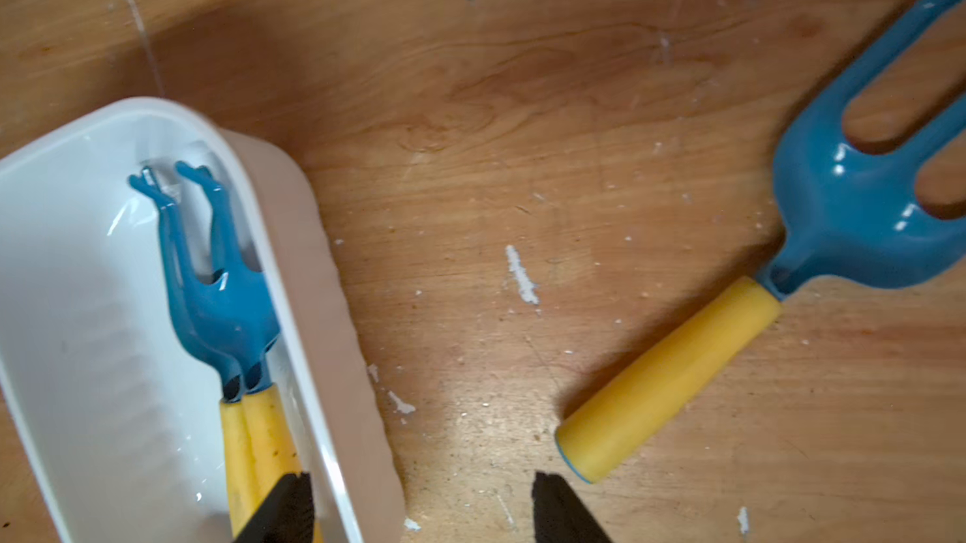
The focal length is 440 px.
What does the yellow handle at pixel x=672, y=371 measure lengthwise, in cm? Roughly 10.0cm.
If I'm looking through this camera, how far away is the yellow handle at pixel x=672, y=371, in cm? Roughly 17.7cm.
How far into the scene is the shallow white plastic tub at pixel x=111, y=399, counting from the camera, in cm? Roughly 24.5cm.
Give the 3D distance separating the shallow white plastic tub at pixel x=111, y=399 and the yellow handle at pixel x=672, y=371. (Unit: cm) Roughly 28.6cm.
